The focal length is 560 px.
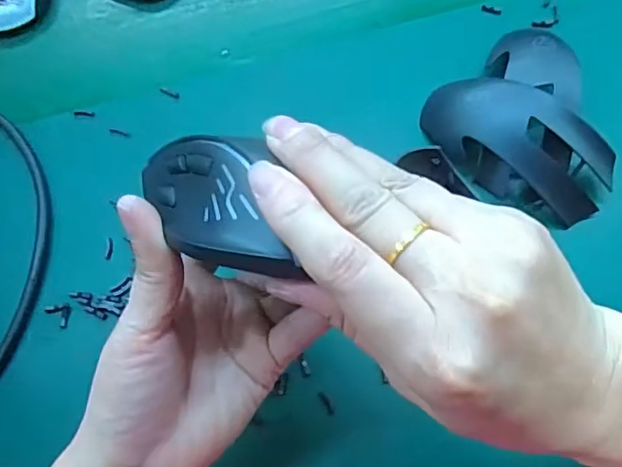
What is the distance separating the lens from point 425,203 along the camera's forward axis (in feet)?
0.563

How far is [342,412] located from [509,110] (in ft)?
0.646

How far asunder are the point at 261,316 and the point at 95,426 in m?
0.080

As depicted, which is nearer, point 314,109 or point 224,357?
point 224,357

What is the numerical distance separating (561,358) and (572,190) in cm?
19.6

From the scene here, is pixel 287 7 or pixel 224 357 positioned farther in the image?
pixel 287 7

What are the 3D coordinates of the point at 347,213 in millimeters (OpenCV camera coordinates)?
(11, -5, 169)

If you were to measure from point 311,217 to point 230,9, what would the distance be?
11.90 inches

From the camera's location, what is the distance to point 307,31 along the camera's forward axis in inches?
16.24

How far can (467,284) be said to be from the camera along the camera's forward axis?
149mm

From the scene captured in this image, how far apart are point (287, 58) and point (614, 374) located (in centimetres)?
30.7

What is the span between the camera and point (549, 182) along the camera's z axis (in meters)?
0.326

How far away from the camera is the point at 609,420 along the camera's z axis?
173mm

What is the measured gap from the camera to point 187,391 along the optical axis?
8.93 inches

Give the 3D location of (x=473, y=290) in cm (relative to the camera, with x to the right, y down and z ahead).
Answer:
(4.3, 1.6, 14.7)

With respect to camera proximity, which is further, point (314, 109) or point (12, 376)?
point (314, 109)

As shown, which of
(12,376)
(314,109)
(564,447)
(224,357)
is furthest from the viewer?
(314,109)

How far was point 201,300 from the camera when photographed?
245 mm

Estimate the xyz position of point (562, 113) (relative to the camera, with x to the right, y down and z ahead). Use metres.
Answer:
(0.143, -0.067, 0.326)

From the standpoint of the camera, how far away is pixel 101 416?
0.212 meters

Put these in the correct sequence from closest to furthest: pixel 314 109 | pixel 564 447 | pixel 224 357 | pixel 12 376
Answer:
pixel 564 447 → pixel 224 357 → pixel 12 376 → pixel 314 109

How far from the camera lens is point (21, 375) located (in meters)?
0.321

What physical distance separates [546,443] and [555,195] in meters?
0.194
